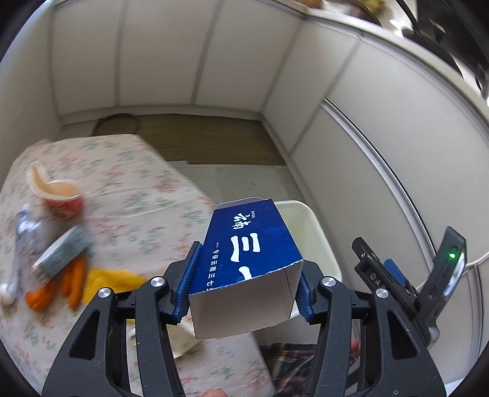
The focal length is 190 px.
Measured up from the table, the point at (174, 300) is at 20.6 cm.
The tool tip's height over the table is 17.2 cm.
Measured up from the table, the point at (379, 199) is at 8.3 cm.
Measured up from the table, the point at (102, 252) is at 0.0 cm.
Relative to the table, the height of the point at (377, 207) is 6.4 cm.
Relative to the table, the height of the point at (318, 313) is 22.9 cm.
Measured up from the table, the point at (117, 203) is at 0.0 cm.
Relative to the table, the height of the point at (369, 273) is 18.7 cm.
